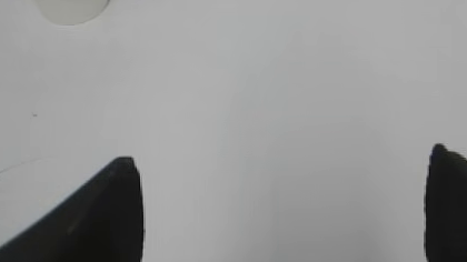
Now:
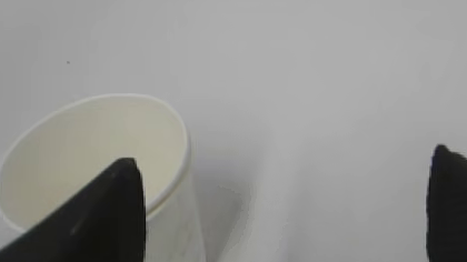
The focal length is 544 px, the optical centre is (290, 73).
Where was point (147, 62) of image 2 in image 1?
out of view
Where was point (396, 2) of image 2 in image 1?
out of view
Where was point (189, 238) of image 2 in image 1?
out of view
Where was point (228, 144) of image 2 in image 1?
out of view
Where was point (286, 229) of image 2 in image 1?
out of view
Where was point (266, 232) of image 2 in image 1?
out of view
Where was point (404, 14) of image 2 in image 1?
out of view
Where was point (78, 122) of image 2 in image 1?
out of view
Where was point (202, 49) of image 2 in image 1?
out of view
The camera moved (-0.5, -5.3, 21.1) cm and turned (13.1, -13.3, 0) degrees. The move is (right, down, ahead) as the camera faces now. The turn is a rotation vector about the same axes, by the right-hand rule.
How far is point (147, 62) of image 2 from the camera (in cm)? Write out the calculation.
Match in image 1: out of view, so can't triangulate
Depth by eye: about 40.9 cm
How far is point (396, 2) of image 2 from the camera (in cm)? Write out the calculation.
Match in image 1: out of view, so can't triangulate
Depth by eye: about 43.7 cm
